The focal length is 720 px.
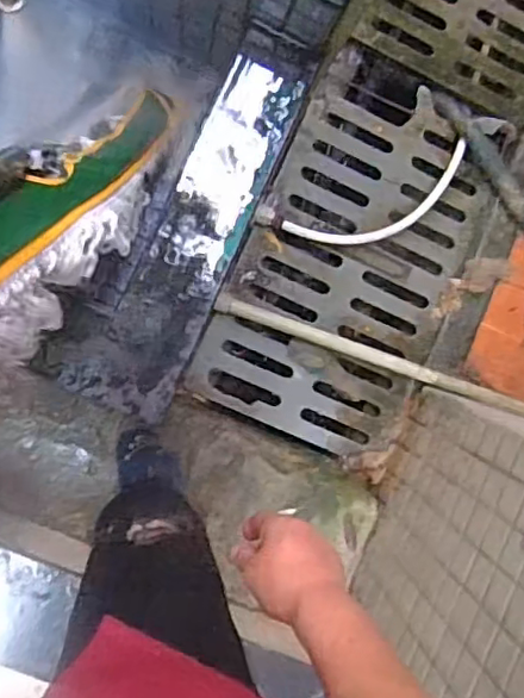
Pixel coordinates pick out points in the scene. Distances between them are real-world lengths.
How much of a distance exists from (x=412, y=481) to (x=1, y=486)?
2.216 ft

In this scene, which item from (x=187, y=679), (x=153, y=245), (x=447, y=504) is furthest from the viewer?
(x=447, y=504)

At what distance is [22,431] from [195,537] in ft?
1.158

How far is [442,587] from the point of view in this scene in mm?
1009

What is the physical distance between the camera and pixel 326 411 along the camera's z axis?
131.7 centimetres

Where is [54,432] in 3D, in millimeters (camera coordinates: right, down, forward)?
(-346, 137, 1228)

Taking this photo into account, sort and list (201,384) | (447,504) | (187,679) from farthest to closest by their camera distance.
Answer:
(201,384) → (447,504) → (187,679)

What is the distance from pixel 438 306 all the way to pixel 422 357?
0.322 ft

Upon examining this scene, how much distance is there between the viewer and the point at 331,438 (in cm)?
132.5

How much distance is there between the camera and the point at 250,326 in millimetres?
1289

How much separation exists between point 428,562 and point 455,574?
0.084 m

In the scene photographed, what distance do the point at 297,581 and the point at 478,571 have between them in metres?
0.455

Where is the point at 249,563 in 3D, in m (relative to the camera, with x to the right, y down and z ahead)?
(-0.010, 0.175, 0.616)

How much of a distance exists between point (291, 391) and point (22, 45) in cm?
74.0

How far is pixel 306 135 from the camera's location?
1241 millimetres

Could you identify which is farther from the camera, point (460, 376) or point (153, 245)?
point (460, 376)

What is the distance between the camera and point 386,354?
50.66 inches

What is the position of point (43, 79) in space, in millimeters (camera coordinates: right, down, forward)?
(-361, -446, 1157)

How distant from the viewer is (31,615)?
1070 mm

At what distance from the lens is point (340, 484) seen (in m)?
1.313

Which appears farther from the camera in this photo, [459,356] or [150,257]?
[459,356]

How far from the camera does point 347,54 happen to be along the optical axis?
49.89 inches

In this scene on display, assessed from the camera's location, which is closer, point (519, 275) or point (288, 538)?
point (288, 538)
